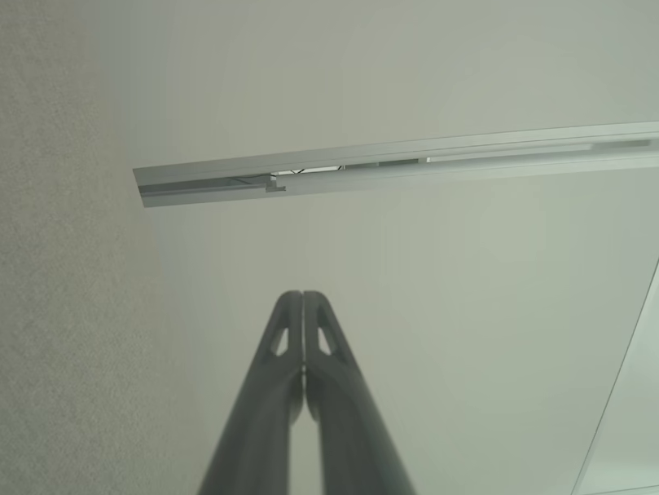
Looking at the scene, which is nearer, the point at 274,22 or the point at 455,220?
the point at 274,22

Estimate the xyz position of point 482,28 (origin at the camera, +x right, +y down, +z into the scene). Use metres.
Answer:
(0.237, -0.339, 0.640)

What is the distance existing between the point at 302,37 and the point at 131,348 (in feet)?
1.725

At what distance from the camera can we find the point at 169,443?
35.0 centimetres

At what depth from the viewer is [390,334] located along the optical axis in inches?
33.93

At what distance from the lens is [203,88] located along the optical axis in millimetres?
637

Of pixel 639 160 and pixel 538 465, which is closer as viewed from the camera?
pixel 639 160

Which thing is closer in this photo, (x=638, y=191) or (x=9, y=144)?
(x=9, y=144)

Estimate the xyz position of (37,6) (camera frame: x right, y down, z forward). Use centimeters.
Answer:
(-17.5, -14.6, 23.2)

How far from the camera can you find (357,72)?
0.649 metres

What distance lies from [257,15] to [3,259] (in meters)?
0.554

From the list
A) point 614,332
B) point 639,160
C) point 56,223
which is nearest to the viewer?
point 56,223

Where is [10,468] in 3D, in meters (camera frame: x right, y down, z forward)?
(-0.148, 0.102, 0.166)

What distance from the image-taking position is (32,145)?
0.211 metres

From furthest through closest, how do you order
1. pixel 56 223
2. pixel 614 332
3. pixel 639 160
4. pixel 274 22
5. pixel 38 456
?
pixel 614 332 → pixel 639 160 → pixel 274 22 → pixel 56 223 → pixel 38 456

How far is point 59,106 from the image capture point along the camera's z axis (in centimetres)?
24.3

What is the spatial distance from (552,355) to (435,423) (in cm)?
31.9

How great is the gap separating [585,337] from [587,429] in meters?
0.314

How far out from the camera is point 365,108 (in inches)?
26.43

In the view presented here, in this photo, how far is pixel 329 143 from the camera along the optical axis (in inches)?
27.04

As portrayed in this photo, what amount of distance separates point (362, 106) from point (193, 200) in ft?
1.098

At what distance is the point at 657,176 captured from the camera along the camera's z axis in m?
0.774

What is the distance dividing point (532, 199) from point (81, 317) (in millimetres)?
768
